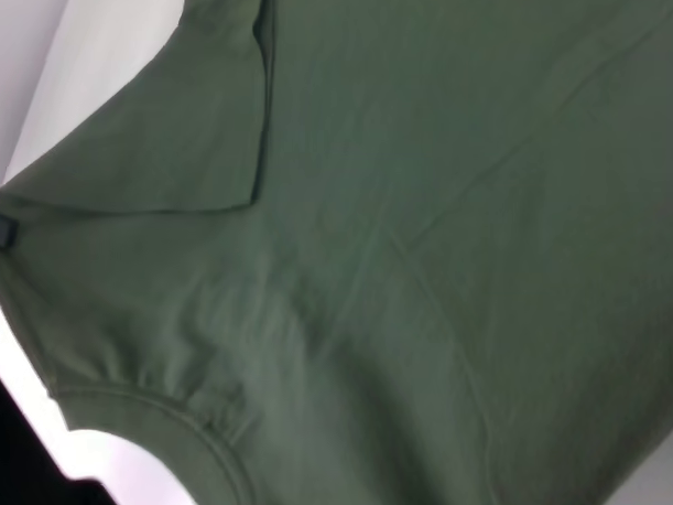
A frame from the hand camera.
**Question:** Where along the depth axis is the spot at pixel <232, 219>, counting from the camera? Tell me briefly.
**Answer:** About 16.8 inches.

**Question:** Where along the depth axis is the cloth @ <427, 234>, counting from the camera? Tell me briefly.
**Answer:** About 12.2 inches.

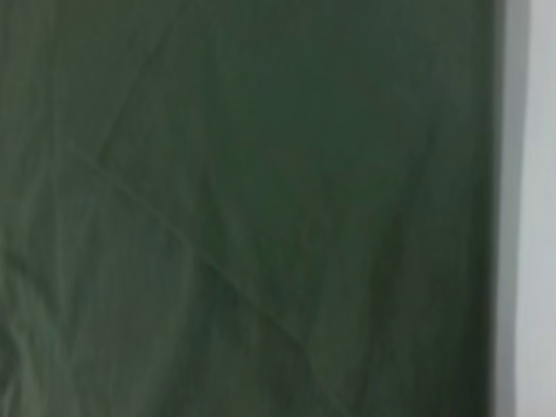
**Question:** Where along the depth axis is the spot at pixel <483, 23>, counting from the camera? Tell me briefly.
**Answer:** About 8.0 inches.

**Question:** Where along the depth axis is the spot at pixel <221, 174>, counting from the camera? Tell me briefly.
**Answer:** About 10.0 inches.

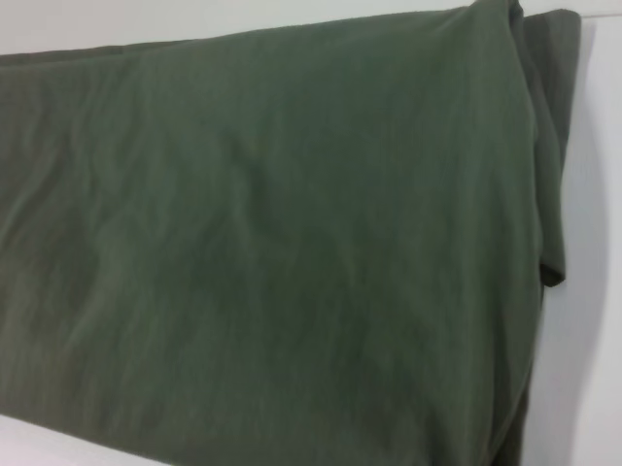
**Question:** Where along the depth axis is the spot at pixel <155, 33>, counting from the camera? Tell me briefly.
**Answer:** About 15.7 inches.

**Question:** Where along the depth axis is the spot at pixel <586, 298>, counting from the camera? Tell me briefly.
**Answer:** About 10.3 inches.

